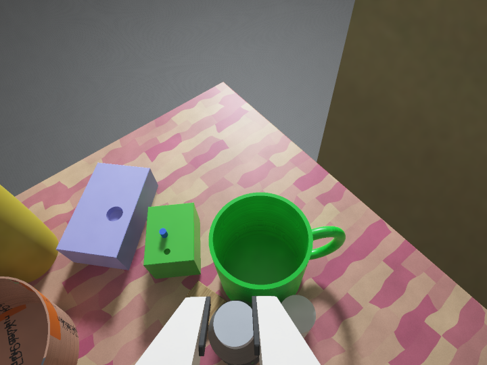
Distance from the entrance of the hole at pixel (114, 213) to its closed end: 0.8 centimeters
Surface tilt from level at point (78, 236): 0 deg
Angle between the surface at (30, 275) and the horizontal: 85 deg
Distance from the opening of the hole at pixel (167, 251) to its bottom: 0.5 centimeters
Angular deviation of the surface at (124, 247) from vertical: 1 deg
